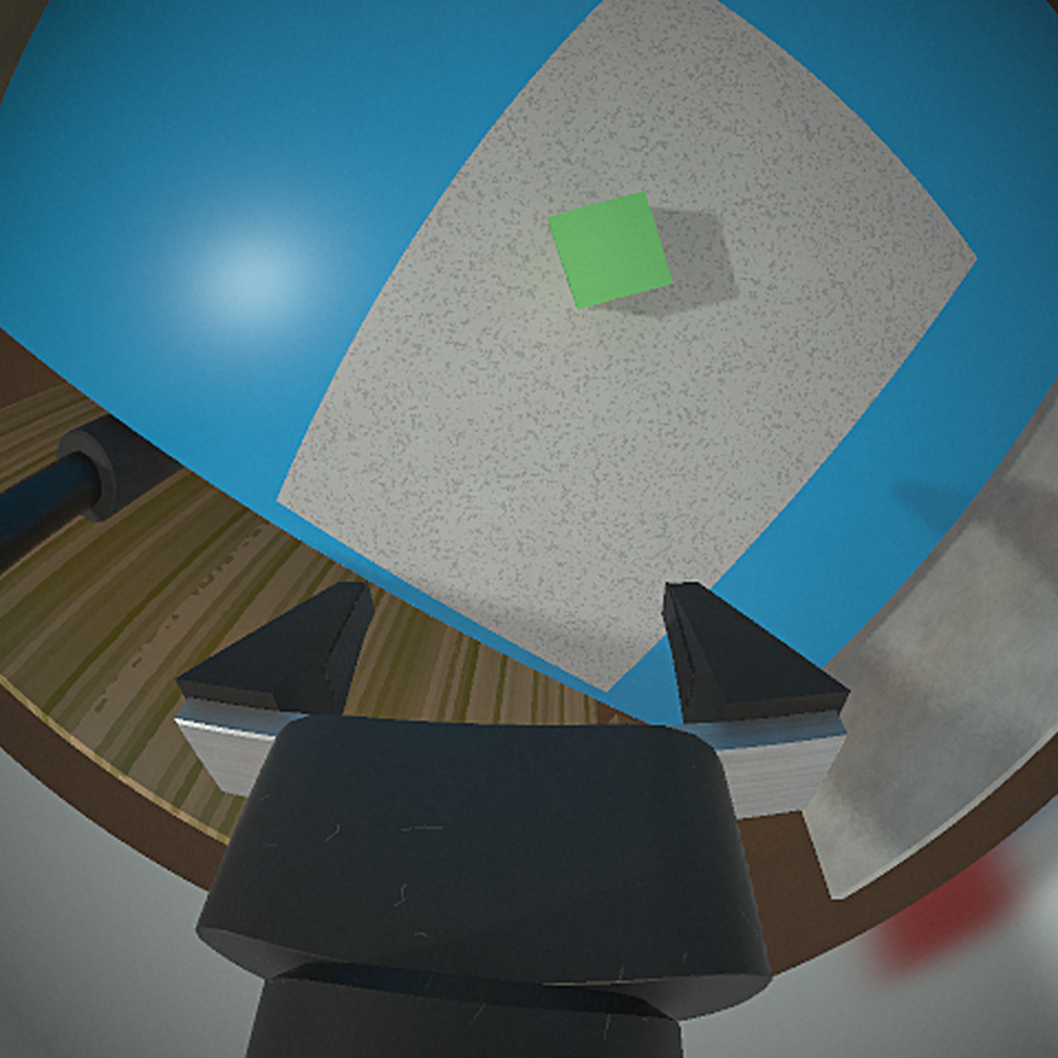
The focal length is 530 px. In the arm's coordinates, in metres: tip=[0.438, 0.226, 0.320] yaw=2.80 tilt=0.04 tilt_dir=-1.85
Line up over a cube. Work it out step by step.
Cube: at (609, 250)
Going straight down, the gripper lands at: (545, 382)
Error right in the image ≈ 0.035 m
Error up in the image ≈ 0.083 m
Image right, in the arm's axes = (cos(yaw), sin(yaw)) = (cos(2.80), sin(2.80)) = (-0.942, 0.335)
Image up, in the arm's axes = (-sin(yaw), cos(yaw)) = (-0.335, -0.942)
Move = error right × image right + error up × image up = 0.035 × (-0.942, 0.335) + 0.083 × (-0.335, -0.942) = (-0.061, -0.066) m
Goal = tip + move = (0.438, 0.226) + (-0.061, -0.066) = (0.377, 0.160) m
Distance to move = √((-0.061)² + (-0.066)²) = 0.090 m
Lined up before moving (within 0.02 m)? 0.090 ≥ 0.02, so no
